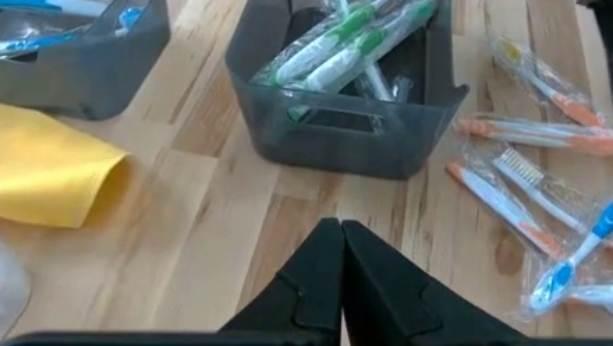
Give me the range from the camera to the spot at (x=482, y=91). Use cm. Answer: 36 cm
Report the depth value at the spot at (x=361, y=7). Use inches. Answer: 13 in
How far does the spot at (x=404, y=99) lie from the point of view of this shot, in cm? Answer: 35 cm
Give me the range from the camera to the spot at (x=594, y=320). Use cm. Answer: 26 cm
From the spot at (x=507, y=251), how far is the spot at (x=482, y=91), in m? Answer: 0.14 m
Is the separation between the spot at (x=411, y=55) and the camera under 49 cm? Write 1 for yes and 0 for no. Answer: 1
